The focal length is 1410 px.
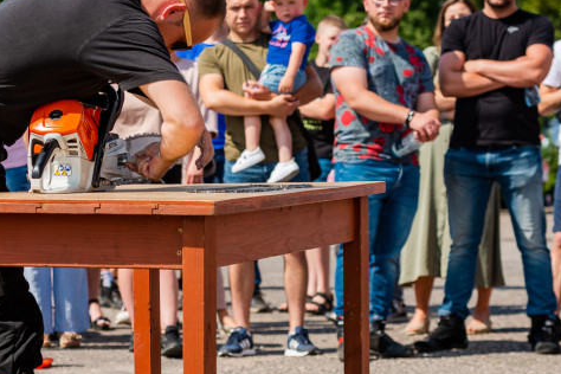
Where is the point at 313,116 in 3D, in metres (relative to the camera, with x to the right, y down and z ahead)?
(0.22, -0.47, 9.50)

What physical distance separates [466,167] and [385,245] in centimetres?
68

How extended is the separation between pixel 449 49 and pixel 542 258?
1.37m

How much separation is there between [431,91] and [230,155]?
133cm

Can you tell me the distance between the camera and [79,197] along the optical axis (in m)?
3.85

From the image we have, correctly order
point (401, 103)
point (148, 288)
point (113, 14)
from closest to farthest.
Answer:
point (113, 14)
point (148, 288)
point (401, 103)

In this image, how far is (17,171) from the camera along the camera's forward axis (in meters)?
8.29

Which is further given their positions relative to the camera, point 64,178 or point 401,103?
point 401,103

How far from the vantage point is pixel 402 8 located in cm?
845

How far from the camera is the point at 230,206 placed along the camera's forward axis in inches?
151

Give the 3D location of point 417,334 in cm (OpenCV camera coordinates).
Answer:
(89, 96, 922)

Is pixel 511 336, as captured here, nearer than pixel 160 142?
No

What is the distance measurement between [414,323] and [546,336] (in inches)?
42.3

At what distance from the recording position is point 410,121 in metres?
8.03

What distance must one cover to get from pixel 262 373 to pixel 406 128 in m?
1.81

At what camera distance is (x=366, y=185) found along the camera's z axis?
5.01 metres

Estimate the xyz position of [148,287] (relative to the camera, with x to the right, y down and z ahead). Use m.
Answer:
(-0.49, 0.37, 5.20)

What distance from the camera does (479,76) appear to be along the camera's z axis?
8411 millimetres

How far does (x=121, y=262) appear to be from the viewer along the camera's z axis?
387cm

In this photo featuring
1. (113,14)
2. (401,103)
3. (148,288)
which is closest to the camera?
(113,14)

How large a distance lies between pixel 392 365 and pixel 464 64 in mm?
1867

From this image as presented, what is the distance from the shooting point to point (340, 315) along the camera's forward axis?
331 inches

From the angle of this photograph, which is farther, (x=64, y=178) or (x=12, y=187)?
(x=12, y=187)
